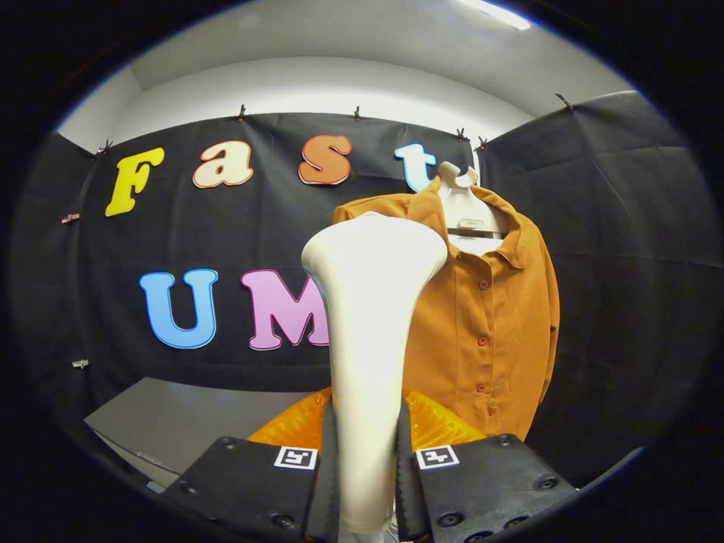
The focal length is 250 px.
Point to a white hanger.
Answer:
(461, 204)

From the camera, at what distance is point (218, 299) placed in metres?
0.742

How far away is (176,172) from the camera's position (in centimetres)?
69.7

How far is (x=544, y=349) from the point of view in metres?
0.358

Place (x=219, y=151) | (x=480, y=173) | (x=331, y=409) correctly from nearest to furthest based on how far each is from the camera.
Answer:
1. (x=331, y=409)
2. (x=219, y=151)
3. (x=480, y=173)

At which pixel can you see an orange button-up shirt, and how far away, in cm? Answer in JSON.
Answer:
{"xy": [492, 317], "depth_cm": 34.7}

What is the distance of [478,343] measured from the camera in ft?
1.119

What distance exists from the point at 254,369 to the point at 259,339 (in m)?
0.130

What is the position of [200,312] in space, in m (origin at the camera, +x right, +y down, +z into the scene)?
(-0.562, 0.156, 0.718)

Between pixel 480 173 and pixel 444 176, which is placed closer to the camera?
pixel 444 176

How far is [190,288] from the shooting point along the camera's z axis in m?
0.712

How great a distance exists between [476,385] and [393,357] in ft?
1.042

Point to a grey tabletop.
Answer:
(183, 421)

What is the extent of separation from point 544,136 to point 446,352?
113.5 cm

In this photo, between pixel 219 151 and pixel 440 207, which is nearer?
pixel 440 207

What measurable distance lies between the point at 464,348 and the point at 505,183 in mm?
1065

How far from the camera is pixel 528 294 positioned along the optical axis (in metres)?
0.361

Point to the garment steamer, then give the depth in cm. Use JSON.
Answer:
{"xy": [369, 317], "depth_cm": 11.3}

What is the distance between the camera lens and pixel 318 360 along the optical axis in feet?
2.686

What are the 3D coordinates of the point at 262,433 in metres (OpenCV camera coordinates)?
(-0.042, 0.075, 0.074)

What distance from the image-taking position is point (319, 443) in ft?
0.237
